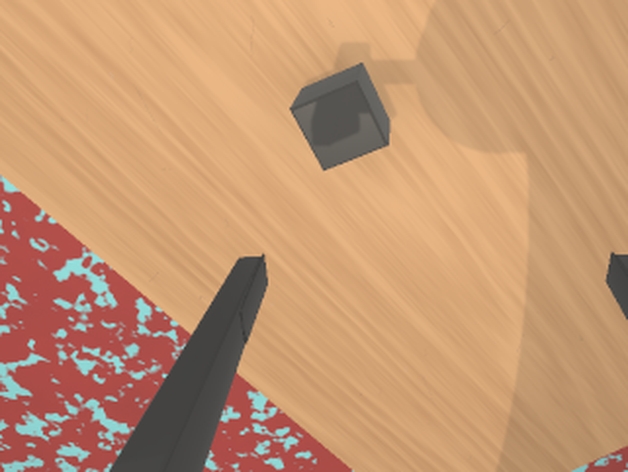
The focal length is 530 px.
Q1. Please report the distance between the lens and the point at (501, 425).
A1. 33.3 cm

Q2. What's the distance from my viewpoint to the block @ (341, 116)?
A2. 20.8 cm

Q3. What depth would a depth sensor at the camera report for the point at (67, 375)?
A3. 35.5 cm

Q4. distance camera the point at (59, 141)
A4. 26.9 cm

Q5. Pick the farther one: the point at (227, 218) or the point at (411, 431).
A5. the point at (411, 431)

Q6. Identify whichever of the point at (161, 294) and the point at (535, 206) lies farther from the camera.
A6. the point at (161, 294)

